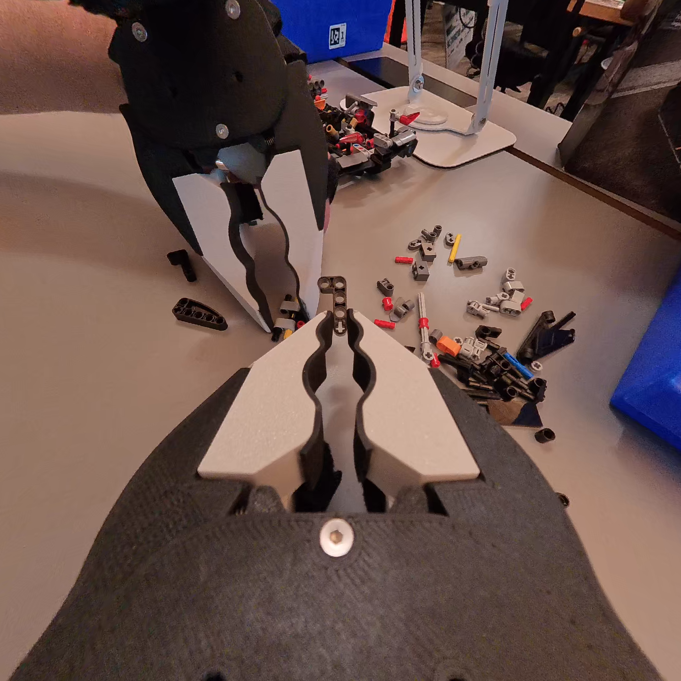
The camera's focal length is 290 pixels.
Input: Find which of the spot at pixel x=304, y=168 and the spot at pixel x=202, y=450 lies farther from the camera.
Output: spot at pixel x=304, y=168
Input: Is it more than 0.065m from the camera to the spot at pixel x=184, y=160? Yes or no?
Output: Yes.
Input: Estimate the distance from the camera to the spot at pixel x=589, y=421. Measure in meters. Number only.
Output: 0.183
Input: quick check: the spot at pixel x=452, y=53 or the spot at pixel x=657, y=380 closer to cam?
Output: spot at pixel x=657, y=380
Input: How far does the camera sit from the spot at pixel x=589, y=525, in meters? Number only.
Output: 0.151
